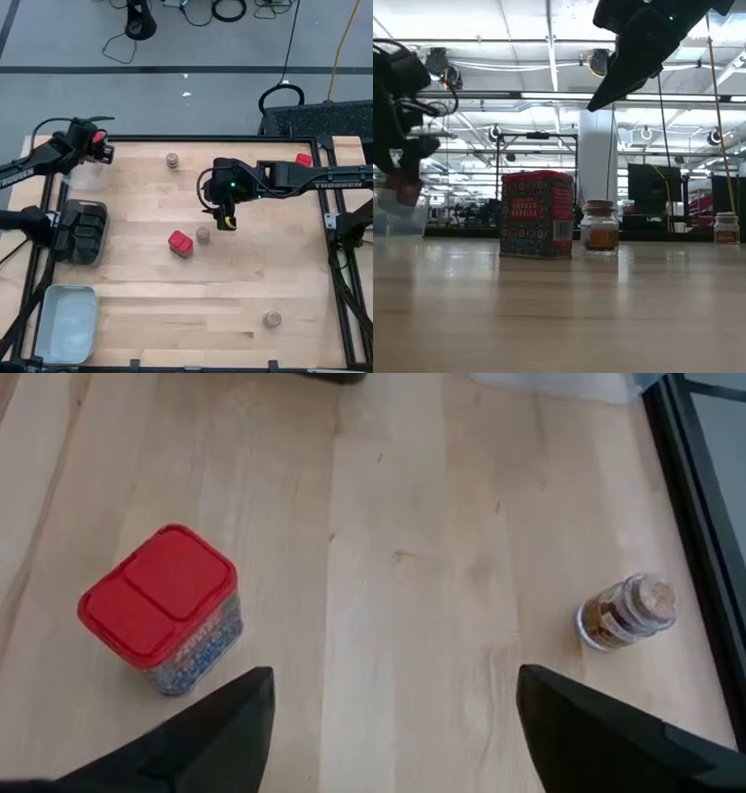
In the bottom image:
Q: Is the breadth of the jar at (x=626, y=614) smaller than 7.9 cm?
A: Yes.
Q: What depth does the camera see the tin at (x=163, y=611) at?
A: ~21 cm.
